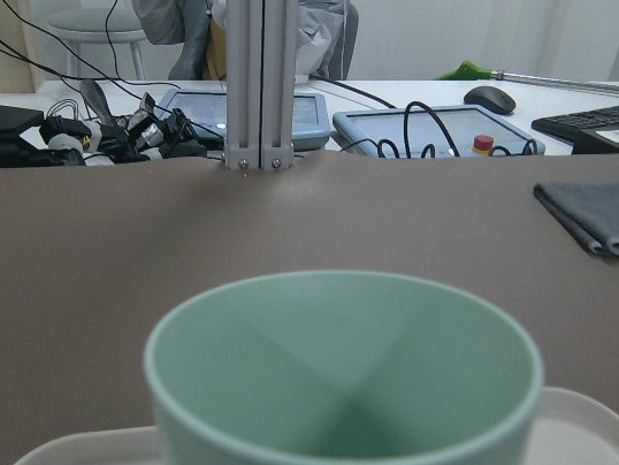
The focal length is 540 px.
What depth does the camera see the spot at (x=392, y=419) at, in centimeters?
About 18.1 cm.
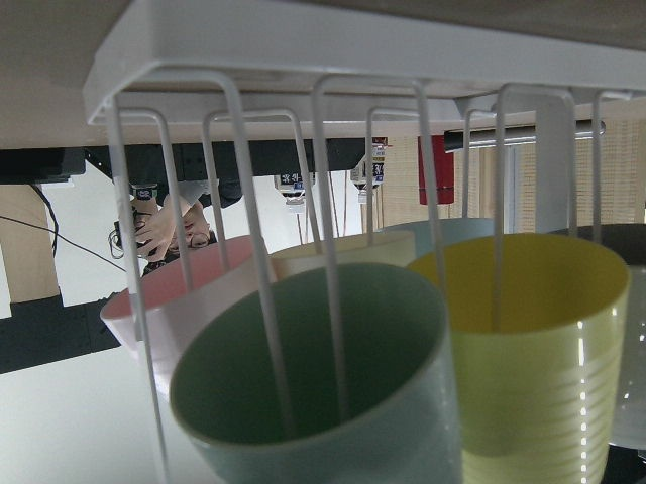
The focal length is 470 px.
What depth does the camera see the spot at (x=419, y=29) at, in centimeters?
About 11.6 cm.
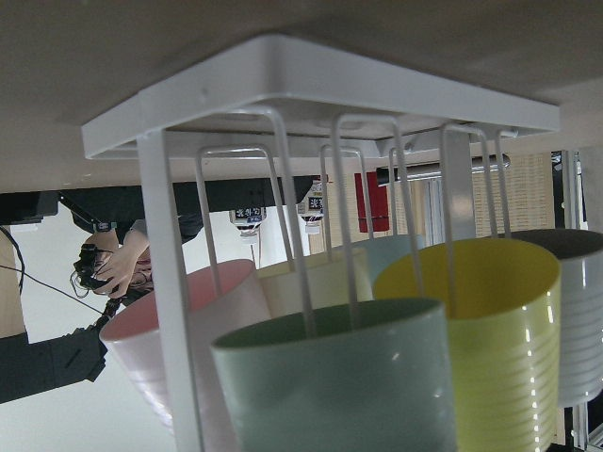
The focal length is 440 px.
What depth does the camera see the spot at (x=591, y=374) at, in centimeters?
About 21.6 cm.
